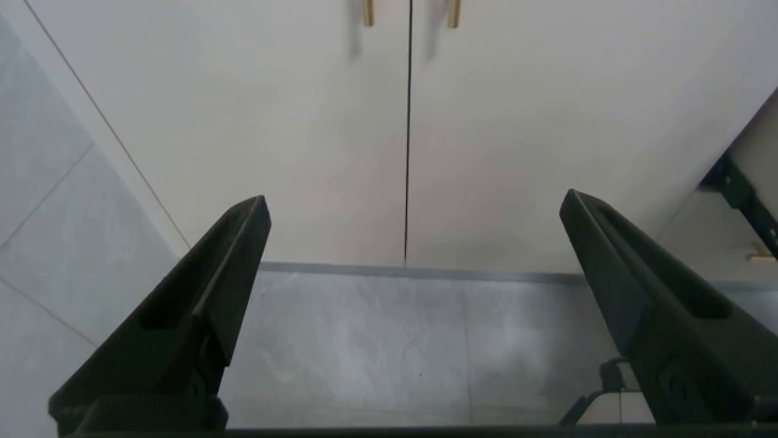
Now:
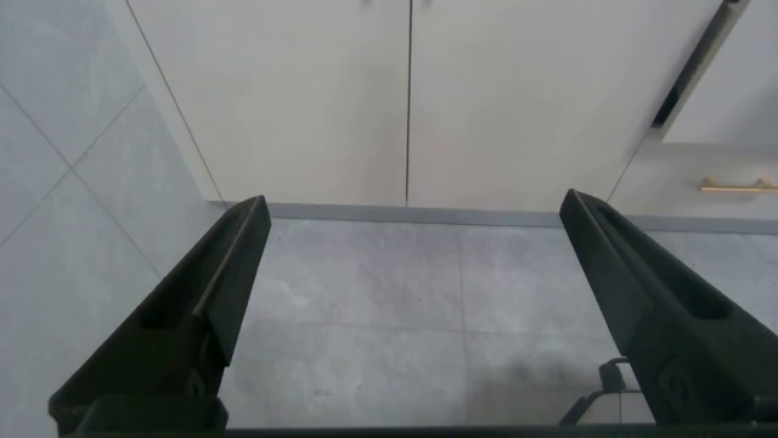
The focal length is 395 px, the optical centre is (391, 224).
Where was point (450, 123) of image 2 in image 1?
[457, 186]
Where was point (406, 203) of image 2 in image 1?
[405, 263]
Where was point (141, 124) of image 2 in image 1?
[88, 191]
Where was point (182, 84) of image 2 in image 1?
[138, 142]
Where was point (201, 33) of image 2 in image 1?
[154, 88]
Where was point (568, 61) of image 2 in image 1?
[603, 123]
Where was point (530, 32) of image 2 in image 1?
[559, 91]
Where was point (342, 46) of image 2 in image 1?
[326, 104]
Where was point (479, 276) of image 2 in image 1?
[488, 345]
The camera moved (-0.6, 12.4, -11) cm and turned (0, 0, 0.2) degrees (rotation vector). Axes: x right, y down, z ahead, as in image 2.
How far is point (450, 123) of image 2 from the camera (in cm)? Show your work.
In image 1: (457, 186)
Lens distortion: small
Corrected for the turn = (457, 186) rotated by (0, 0, -0.2) degrees = (457, 186)
Parallax in y = 186 − 123 = 63 px
Pixels from centre = 186 − 224 = -38 px
Depth = (focal length × move down − pixels from centre × move ahead) / parallax = (395 × 12.4 − (-38) × (-11)) / 63 = (4898 − 418) / 63 = 4480 / 63 = 71.1 cm
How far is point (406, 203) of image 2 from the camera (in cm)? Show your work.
In image 1: (405, 263)
Lens distortion: small
Corrected for the turn = (405, 263) rotated by (0, 0, -0.2) degrees = (405, 263)
Parallax in y = 263 − 203 = 60 px
Pixels from centre = 263 − 224 = 39 px
Depth = (focal length × move down − pixels from centre × move ahead) / parallax = (395 × 12.4 − 39 × (-11)) / 60 = (4898 − (-429)) / 60 = 5327 / 60 = 88.8 cm
